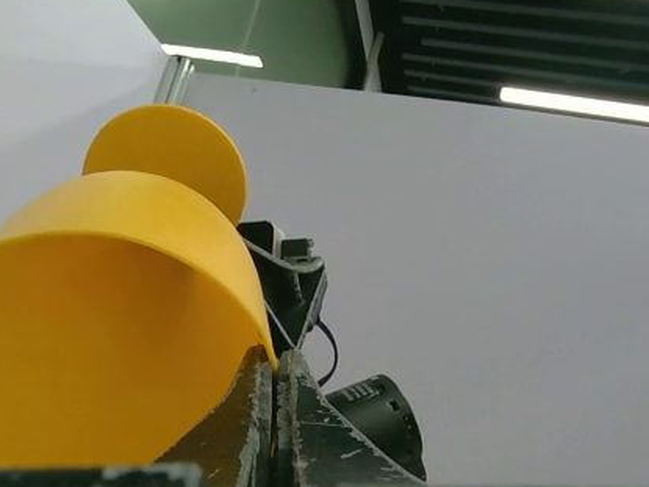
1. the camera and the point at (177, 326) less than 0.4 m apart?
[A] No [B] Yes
B
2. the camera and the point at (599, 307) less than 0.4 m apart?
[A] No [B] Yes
A
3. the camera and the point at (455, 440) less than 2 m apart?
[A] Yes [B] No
A
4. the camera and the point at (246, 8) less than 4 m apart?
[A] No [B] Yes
B
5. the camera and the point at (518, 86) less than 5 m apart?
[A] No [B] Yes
B
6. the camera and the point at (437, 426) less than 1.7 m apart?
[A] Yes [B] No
A
